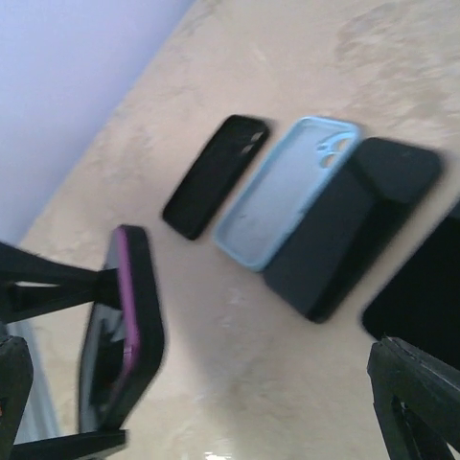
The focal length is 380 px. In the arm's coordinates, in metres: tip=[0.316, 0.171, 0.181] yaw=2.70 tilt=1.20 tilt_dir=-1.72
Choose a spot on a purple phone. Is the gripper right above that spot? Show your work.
Purple phone: at (122, 356)
Spot straight below the gripper: (394, 440)
Error right in the image: about -0.056 m
Error up in the image: about 0.017 m
Image right, in the arm's axes = (cos(yaw), sin(yaw)) = (cos(2.70), sin(2.70)) = (-0.904, 0.427)
Image up, in the arm's axes = (-sin(yaw), cos(yaw)) = (-0.427, -0.904)
Move = error right * image right + error up * image up = -0.056 * (-0.904, 0.427) + 0.017 * (-0.427, -0.904) = (0.043, -0.039) m
Goal = tip + move = (0.316, 0.171) + (0.043, -0.039) = (0.359, 0.132) m
Length of the move = sqrt(0.043^2 + (-0.039)^2) = 0.058 m
Lined up (within 0.02 m)? 0.058 >= 0.02, so no
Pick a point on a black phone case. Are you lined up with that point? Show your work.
Black phone case: at (366, 201)
Spot straight below the gripper: (394, 440)
Error right in the image: about 0.027 m (measured parallel to the ground, though from here the point appears left of the landing spot)
Error up in the image: about 0.151 m
Image right, in the arm's axes = (cos(yaw), sin(yaw)) = (cos(2.70), sin(2.70)) = (-0.904, 0.427)
Image up, in the arm's axes = (-sin(yaw), cos(yaw)) = (-0.427, -0.904)
Move = error right * image right + error up * image up = 0.027 * (-0.904, 0.427) + 0.151 * (-0.427, -0.904) = (-0.089, -0.125) m
Goal = tip + move = (0.316, 0.171) + (-0.089, -0.125) = (0.227, 0.046) m
Length of the move = sqrt((-0.089)^2 + (-0.125)^2) = 0.153 m
Lined up (within 0.02 m)? 0.153 >= 0.02, so no
